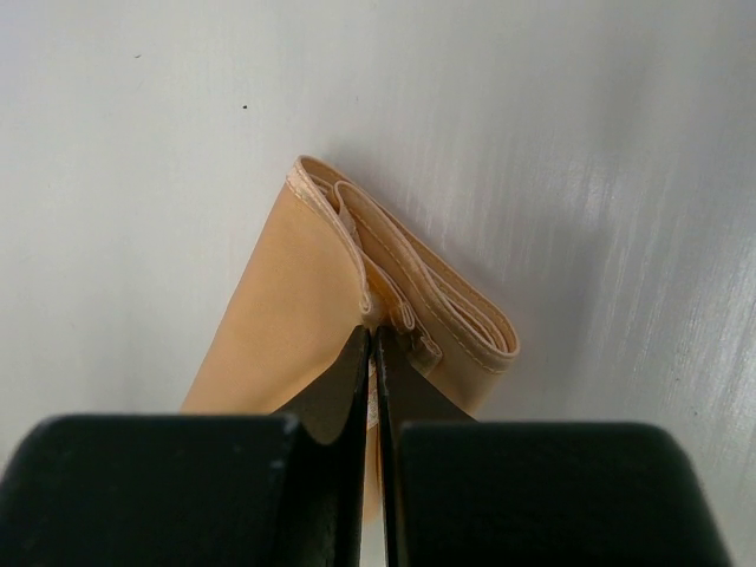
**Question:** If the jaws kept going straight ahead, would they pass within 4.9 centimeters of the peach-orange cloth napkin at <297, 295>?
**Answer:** yep

